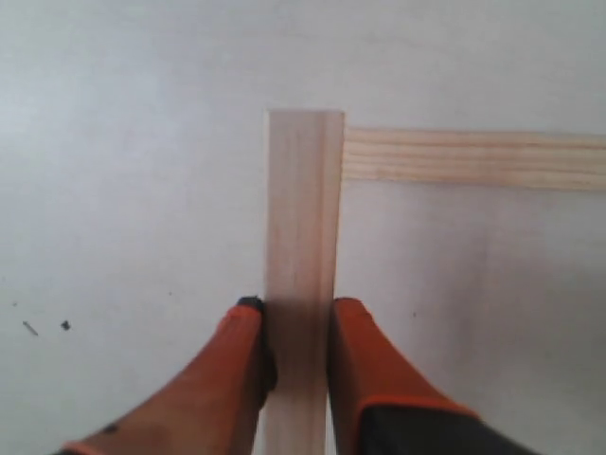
camera range to the spot at (473, 248): 17.2 cm.
the spot at (152, 247)/the spot at (267, 434) farther from lens: The spot at (152, 247).
distance camera to the spot at (591, 51): 16.0 cm.
the spot at (473, 248) to the spot at (329, 125) straight line: 9.9 cm.
